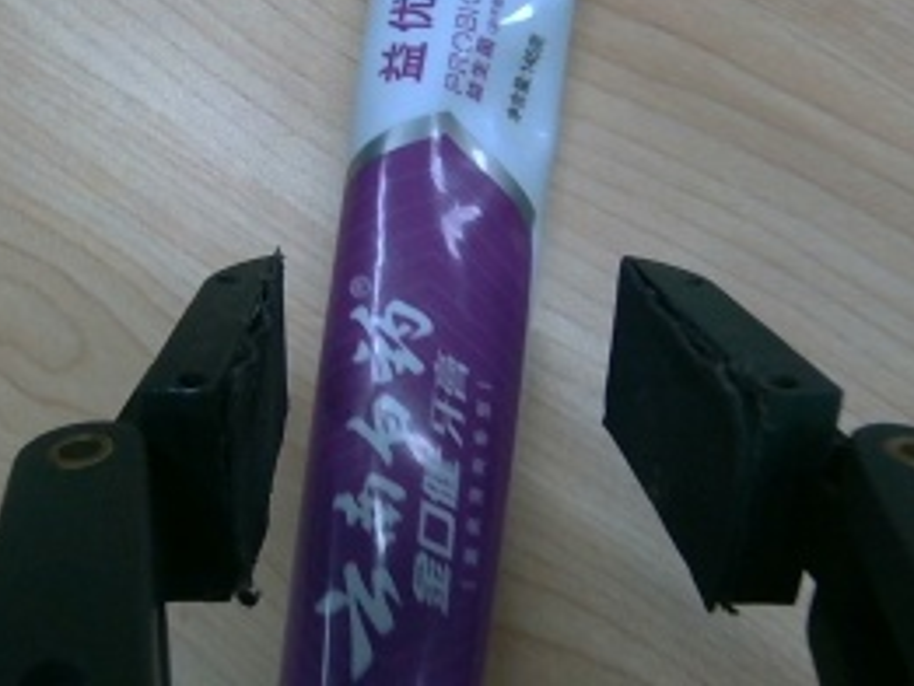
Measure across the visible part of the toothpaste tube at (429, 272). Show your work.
Physical size ≈ 3.2 cm
Edge pixels: (339, 261), (527, 284)
Size in pixels = √((527 - 339)² + (284 - 261)²) = 189 px
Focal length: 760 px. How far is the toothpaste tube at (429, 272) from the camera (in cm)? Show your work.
Depth = focal length · physical size / size in pixels = 760 · 3.2 / 189 = 12.9 cm
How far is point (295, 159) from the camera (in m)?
0.149
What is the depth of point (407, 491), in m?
0.114
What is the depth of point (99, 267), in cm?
14.5
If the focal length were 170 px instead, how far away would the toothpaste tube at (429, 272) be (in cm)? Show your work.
Depth = focal length · physical size / size in pixels = 170 · 3.2 / 189 = 2.9 cm
